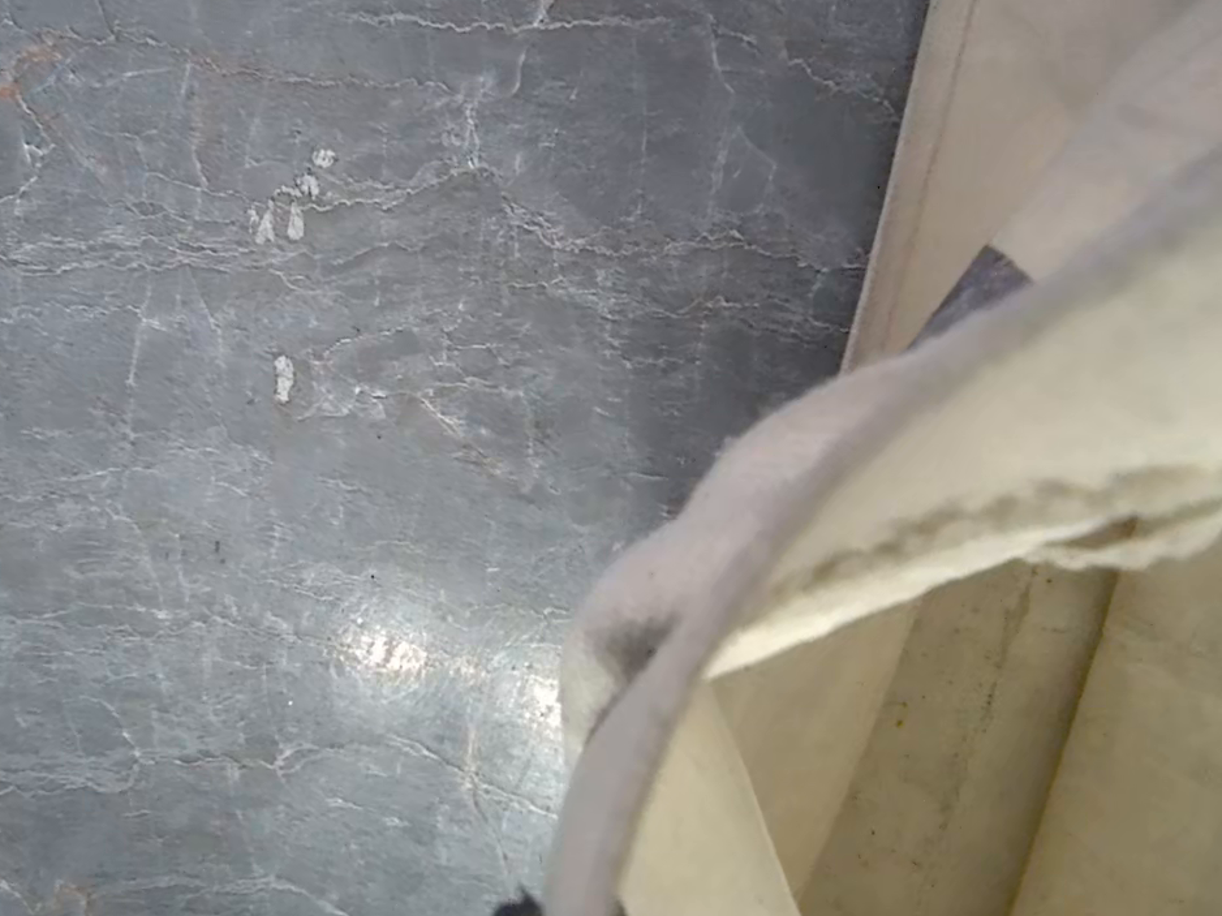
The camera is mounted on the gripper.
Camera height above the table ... 28.9 cm
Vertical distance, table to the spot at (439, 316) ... 0.0 cm
